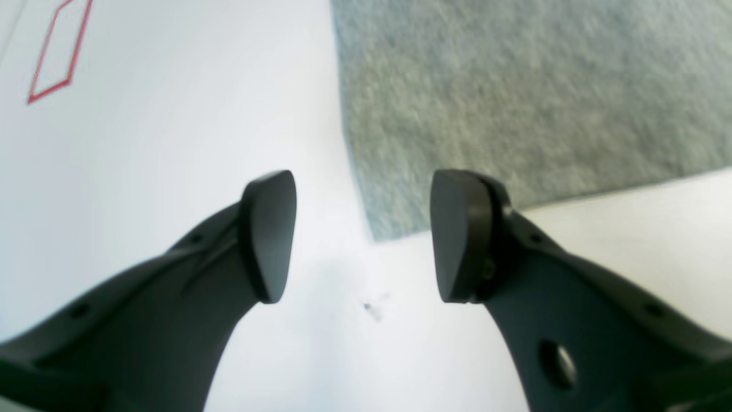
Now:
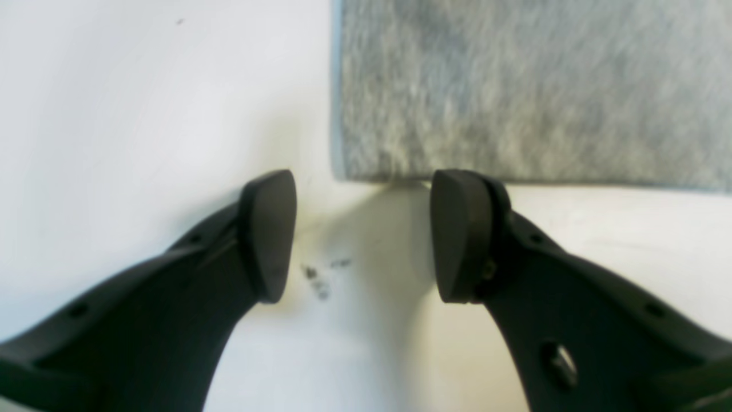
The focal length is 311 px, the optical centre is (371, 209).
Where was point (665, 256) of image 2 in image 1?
[624, 246]
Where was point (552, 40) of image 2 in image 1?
[494, 112]
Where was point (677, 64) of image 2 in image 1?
[598, 97]
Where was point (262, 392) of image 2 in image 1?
[353, 388]
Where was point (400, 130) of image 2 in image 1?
[403, 203]
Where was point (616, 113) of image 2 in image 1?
[554, 149]
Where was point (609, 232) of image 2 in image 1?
[571, 238]
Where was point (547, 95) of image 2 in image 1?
[499, 152]
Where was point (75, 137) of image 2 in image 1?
hidden
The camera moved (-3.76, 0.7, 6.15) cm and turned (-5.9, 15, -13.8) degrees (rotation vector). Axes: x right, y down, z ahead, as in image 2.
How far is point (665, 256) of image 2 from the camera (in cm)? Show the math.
Match in image 1: (624, 246)
Lens distortion: small
Corrected for the turn = (624, 246) rotated by (5.9, -15, 13.8) degrees = (499, 252)
Parallax in x = 499 − 665 = -166 px
Pixels from centre = 499 − 371 = 128 px
Depth = (focal length × move right − pixels from centre × move ahead) / parallax = (311 × (-3.76) − 128 × 6.15) / (-166) = (-1169.36 − 787.2) / (-166) = -1956.56 / (-166) = 11.8 cm
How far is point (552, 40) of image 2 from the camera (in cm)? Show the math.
Match in image 1: (494, 112)
Lens distortion: small
Corrected for the turn = (494, 112) rotated by (5.9, -15, 13.8) degrees = (432, 106)
Parallax in x = 432 − 552 = -120 px
Pixels from centre = 432 − 371 = 61 px
Depth = (focal length × move right − pixels from centre × move ahead) / parallax = (311 × (-3.76) − 61 × 6.15) / (-120) = (-1169.36 − 375.15) / (-120) = -1544.51 / (-120) = 12.9 cm
